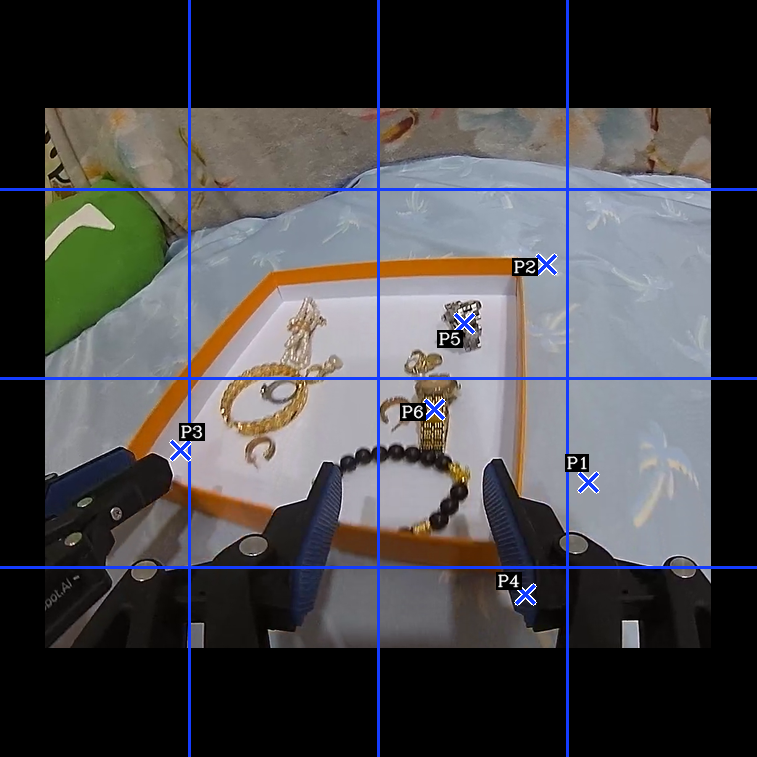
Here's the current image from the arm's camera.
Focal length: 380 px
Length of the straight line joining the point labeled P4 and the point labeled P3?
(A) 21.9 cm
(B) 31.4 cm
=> A
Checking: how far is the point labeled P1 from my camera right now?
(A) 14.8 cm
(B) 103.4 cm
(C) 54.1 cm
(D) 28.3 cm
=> A
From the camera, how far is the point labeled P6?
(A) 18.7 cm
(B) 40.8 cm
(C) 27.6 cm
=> A
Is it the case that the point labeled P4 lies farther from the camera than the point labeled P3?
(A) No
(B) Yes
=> A
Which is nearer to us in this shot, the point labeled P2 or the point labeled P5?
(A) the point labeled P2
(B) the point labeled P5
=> B
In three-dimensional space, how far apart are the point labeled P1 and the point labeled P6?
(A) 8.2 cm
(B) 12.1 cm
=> A
